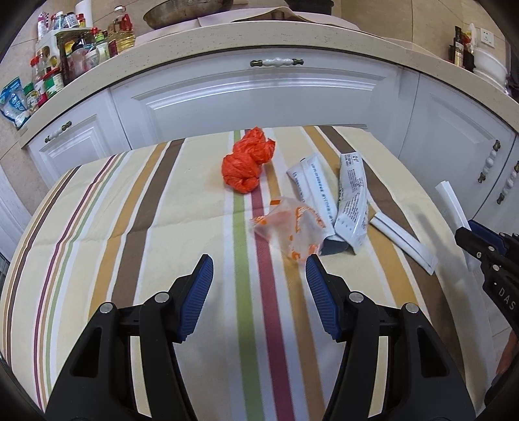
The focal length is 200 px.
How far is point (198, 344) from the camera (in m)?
0.12
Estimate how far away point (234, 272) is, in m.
0.16
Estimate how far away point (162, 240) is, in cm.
18.7
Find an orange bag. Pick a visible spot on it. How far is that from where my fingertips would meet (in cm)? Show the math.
Where the fingertips would meet: at (260, 261), depth ≈ 13.1 cm
Orange bag: at (253, 151), depth ≈ 22.0 cm
Forward = object depth - fingertip depth = 22.0 - 13.1 = 8.9 cm
Right of the fingertips ≈ -0.8 cm
Down from the fingertips ≈ -10.0 cm
Total distance = sqrt(forward^2 + right^2 + down^2) = sqrt(8.9^2 + (-0.8)^2 + (-10.0)^2) = 13.4 cm
